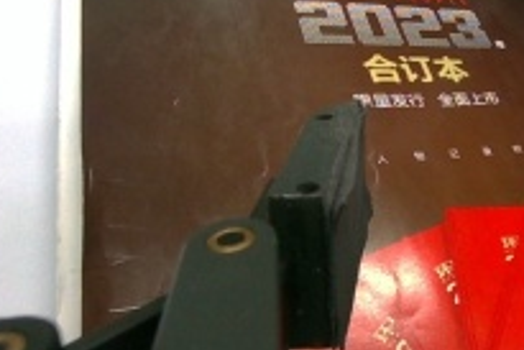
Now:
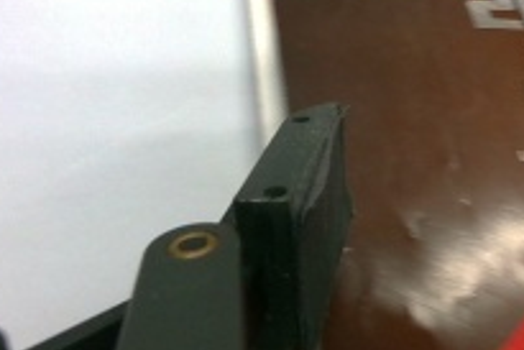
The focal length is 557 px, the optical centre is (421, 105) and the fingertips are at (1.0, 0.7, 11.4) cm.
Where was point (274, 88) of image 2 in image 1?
[73, 104]
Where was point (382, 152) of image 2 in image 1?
[189, 161]
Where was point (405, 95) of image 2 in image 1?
[222, 108]
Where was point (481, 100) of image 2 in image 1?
[302, 111]
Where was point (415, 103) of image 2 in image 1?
[232, 115]
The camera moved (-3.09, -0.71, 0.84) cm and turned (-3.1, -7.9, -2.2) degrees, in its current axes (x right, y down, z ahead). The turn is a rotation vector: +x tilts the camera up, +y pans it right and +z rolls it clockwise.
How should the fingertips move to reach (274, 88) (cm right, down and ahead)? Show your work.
Match in image 1: (73, 104)
Lens distortion: small
With the camera's turn undone = (73, 104) rotated by (3.1, 7.9, 2.2) degrees = (172, 64)
Disparity in x = 172 − 274 = -102 px
Pixels from centre = 172 − 421 = -249 px
Depth = (focal length × move right − pixels from centre × move ahead) ÷ disparity = (557 × (-3.09) − (-249) × 0.84) ÷ (-102) = (-1721.13 − (-209.16)) ÷ (-102) = -1511.97 ÷ (-102) = 14.8 cm
Right of the camera = (x − centre x) × depth ÷ focal length = (274 − 421) × 14.8 ÷ 557 = -3.9 cm
Down from the camera = (y − centre y) × depth ÷ focal length = (88 − 105) × 14.8 ÷ 557 = -0.5 cm
Offset = (right, down, depth) − fingertips = (-3.9, -0.5, 14.8) − (1.0, 0.7, 11.4) = (-4.9, -1.2, 3.4) cm
Between the fingers? no
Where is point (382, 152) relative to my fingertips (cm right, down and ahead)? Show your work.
Match in image 1: (189, 161)
Lens distortion: small
With the camera's turn undone = (189, 161) rotated by (3.1, 7.9, 2.2) degrees = (274, 122)
Disparity in x = 274 − 382 = -108 px
Pixels from centre = 274 − 421 = -147 px
Depth = (focal length × move right − pixels from centre × move ahead) ÷ disparity = (557 × (-3.09) − (-147) × 0.84) ÷ (-108) = (-1721.13 − (-123.48)) ÷ (-108) = -1597.65 ÷ (-108) = 14.8 cm
Right of the camera = (x − centre x) × depth ÷ focal length = (382 − 421) × 14.8 ÷ 557 = -1.0 cm
Down from the camera = (y − centre y) × depth ÷ focal length = (152 − 105) × 14.8 ÷ 557 = 1.2 cm
Offset = (right, down, depth) − fingertips = (-1.0, 1.2, 14.8) − (1.0, 0.7, 11.4) = (-2.0, 0.5, 3.4) cm
Between the fingers? no
